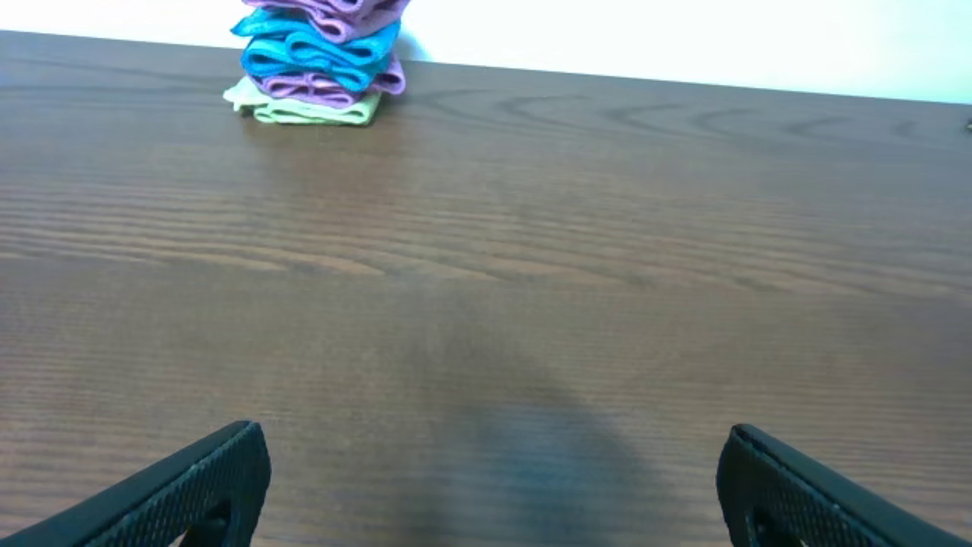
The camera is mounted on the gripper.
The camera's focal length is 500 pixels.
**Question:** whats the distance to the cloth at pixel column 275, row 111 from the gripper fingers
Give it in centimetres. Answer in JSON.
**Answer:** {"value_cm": 42.9}

